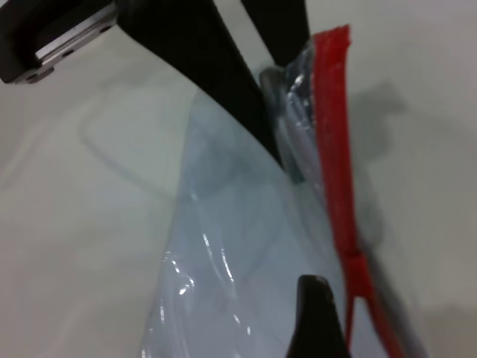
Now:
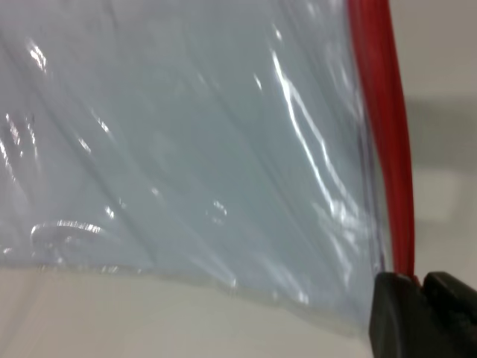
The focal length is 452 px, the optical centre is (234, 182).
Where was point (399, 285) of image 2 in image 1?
on the gripper
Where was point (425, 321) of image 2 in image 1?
on the gripper
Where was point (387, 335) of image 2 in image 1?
on the gripper
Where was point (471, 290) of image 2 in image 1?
on the gripper
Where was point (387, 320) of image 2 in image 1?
on the gripper
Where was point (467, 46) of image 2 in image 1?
out of view
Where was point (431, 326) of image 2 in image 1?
on the gripper
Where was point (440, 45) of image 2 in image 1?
out of view
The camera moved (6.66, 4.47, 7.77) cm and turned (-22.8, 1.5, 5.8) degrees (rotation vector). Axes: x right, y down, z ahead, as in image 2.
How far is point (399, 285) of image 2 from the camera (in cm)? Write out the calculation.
Same point in image 1: it moves with the camera, so can't triangulate
Estimated depth ~ 11.5 cm
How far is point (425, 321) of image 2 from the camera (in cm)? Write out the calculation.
Same point in image 1: it moves with the camera, so can't triangulate
Estimated depth ~ 9.9 cm
